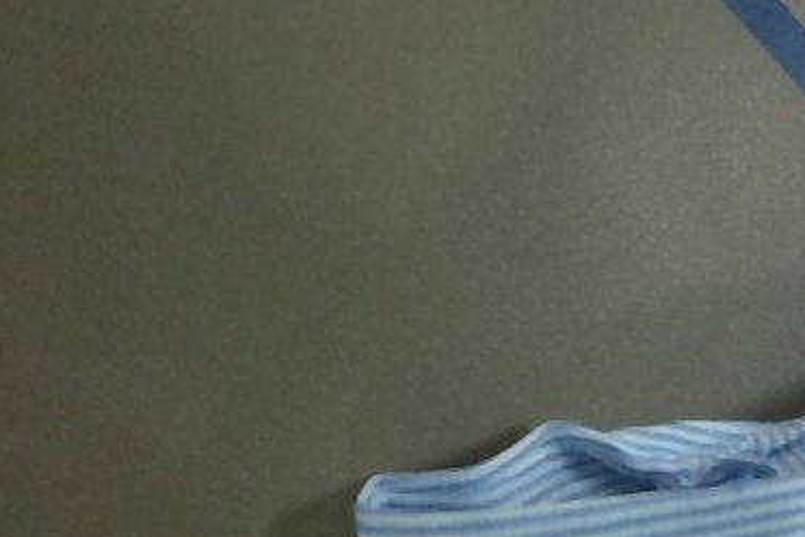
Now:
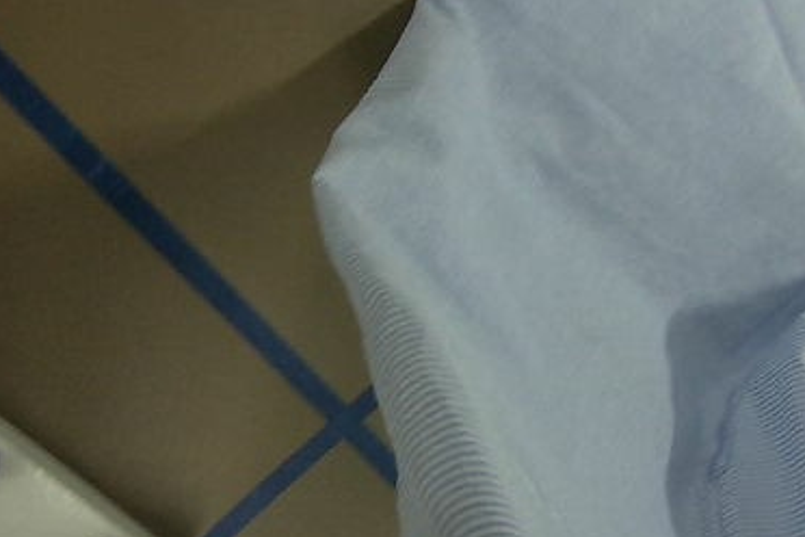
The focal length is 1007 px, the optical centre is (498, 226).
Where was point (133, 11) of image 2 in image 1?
out of view
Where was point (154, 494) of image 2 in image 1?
out of view
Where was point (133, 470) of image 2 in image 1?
out of view
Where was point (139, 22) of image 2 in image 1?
out of view
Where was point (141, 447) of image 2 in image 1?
out of view
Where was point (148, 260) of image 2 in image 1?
out of view
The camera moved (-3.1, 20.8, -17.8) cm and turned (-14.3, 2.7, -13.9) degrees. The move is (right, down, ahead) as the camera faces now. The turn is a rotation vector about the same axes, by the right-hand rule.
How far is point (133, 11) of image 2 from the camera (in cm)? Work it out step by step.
Same point in image 1: out of view, so can't triangulate
Estimated depth ≈ 31.8 cm
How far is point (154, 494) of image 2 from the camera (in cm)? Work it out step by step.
Same point in image 1: out of view, so can't triangulate
Estimated depth ≈ 35.9 cm
